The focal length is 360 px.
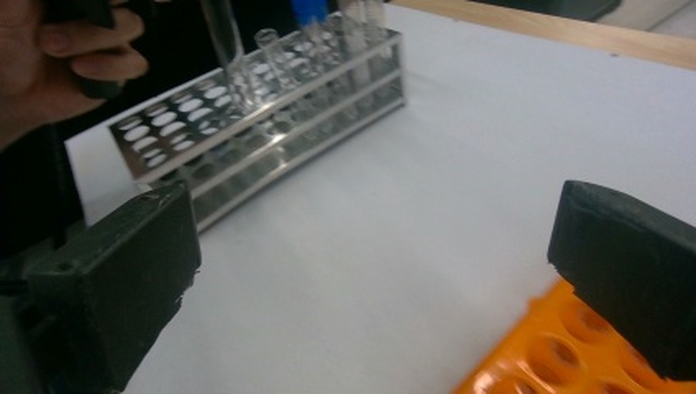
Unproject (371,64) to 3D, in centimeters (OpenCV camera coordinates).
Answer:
(2.2, -11.7, 31.7)

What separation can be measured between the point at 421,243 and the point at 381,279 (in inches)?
1.49

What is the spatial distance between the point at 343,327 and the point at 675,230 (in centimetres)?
17.9

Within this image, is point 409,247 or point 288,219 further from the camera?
point 288,219

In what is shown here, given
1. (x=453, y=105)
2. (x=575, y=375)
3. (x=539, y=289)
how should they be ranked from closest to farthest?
(x=575, y=375), (x=539, y=289), (x=453, y=105)

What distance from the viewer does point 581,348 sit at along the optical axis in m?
0.14

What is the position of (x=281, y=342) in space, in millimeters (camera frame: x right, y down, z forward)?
(-40, 88, 215)

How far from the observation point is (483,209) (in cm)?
25.3

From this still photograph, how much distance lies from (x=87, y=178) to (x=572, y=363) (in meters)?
0.46

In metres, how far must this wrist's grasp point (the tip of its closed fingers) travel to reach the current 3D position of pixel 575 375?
0.10

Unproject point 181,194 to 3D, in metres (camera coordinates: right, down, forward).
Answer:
(-0.036, 0.000, 0.078)

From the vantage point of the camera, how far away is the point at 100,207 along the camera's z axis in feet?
1.13

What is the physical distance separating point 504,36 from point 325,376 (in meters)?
0.41

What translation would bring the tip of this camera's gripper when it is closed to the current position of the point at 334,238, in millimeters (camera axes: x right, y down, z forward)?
(-19, 24, 149)

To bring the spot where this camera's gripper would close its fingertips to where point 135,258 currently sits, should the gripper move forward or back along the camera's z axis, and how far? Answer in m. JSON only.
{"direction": "back", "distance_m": 0.048}

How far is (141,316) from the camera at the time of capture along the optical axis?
65 millimetres

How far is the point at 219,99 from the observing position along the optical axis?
28.9 centimetres

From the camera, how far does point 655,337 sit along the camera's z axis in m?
0.06

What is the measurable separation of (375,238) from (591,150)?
180mm

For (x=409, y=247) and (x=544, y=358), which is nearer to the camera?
(x=544, y=358)

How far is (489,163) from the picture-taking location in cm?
28.2

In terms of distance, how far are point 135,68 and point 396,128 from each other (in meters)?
0.21

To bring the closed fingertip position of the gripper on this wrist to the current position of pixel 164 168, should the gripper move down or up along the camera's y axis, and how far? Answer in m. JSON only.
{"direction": "up", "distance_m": 0.026}

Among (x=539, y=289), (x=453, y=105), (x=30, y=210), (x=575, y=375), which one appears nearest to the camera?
(x=575, y=375)

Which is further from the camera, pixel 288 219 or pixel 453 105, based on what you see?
pixel 453 105

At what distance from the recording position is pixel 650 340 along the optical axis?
0.212 feet

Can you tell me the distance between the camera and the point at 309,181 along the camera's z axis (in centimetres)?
31.0
